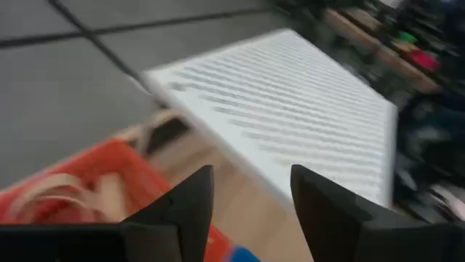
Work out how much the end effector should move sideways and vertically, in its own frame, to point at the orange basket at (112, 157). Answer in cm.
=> 12.9 centimetres left, then 4.5 centimetres down
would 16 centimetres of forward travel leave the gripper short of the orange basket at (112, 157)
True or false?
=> False
